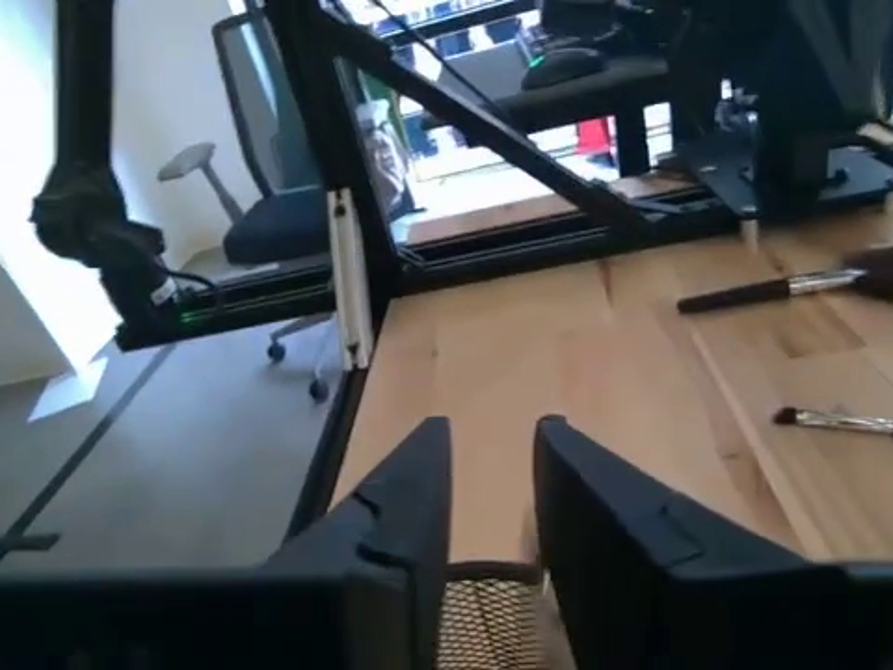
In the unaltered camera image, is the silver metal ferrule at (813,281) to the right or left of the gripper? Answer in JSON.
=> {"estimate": "right"}
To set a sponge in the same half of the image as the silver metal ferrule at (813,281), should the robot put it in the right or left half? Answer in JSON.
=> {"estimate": "right"}
